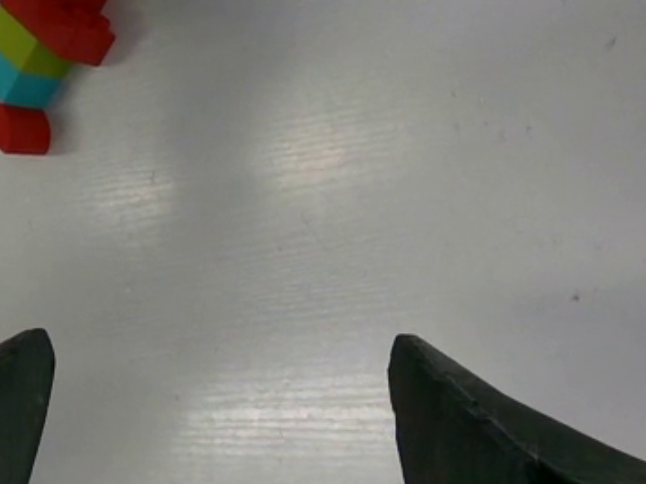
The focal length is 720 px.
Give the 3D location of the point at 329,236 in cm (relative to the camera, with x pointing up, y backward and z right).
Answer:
(0.2, -32.7, 0.2)

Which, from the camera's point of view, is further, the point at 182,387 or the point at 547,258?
the point at 182,387

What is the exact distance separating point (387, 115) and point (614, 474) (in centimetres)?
24.8

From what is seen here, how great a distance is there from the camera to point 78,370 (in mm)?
378

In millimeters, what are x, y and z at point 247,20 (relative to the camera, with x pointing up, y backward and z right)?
(103, -331, -35)

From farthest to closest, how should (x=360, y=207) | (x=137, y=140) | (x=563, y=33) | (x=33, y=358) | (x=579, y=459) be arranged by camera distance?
(x=137, y=140), (x=360, y=207), (x=563, y=33), (x=33, y=358), (x=579, y=459)

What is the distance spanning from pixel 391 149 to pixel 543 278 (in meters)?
0.083

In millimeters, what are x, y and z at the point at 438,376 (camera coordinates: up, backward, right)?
(-22, -117, 18)

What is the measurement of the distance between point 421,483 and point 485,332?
0.192 m

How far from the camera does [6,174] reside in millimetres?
383

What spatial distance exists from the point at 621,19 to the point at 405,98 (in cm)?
8.6

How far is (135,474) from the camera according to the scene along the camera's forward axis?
37.2 centimetres

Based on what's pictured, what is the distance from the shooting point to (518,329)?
0.305m

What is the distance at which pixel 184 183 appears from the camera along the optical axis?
1.143 feet

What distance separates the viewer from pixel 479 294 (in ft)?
1.014

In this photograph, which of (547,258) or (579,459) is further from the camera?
(547,258)

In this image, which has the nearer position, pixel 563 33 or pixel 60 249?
pixel 563 33

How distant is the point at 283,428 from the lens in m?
0.342

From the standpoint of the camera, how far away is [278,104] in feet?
1.082

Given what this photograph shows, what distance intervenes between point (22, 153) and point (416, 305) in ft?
0.700

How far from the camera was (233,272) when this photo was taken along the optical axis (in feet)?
1.128

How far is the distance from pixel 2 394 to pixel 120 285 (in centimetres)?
25.4

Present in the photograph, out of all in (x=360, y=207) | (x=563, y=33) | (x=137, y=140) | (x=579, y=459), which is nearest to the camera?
(x=579, y=459)
